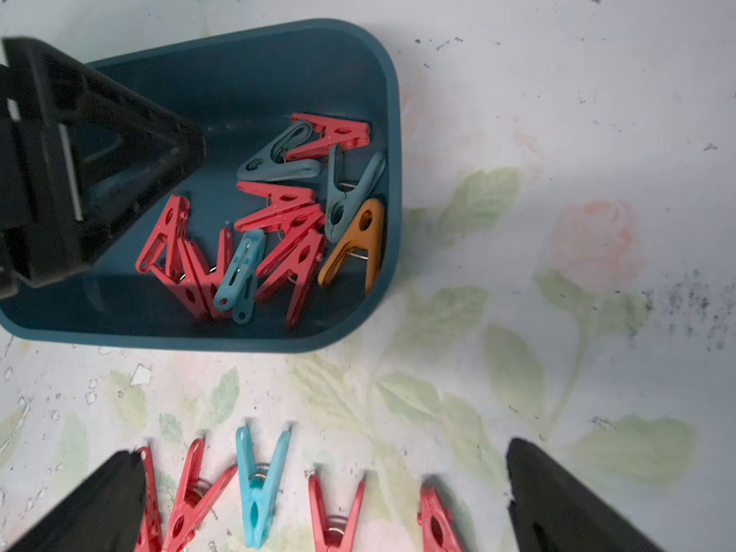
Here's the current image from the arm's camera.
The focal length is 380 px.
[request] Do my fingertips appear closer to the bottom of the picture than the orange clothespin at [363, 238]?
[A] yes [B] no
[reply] [A]
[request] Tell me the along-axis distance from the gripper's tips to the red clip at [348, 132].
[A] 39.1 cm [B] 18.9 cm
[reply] [B]
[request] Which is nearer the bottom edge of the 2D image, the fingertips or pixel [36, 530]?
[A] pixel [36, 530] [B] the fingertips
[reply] [A]
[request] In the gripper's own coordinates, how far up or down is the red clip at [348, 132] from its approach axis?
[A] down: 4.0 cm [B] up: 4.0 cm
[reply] [B]
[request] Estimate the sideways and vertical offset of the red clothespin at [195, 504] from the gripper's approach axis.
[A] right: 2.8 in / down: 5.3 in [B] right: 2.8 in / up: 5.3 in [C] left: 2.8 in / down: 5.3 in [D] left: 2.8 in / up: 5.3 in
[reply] [C]
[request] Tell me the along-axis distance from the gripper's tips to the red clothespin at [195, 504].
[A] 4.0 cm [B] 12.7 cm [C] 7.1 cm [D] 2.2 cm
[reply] [C]
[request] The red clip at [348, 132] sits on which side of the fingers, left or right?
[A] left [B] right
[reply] [B]
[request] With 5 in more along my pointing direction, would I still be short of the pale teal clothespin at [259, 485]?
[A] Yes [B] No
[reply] [B]
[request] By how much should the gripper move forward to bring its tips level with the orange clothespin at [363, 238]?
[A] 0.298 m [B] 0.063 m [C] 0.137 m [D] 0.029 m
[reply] [C]
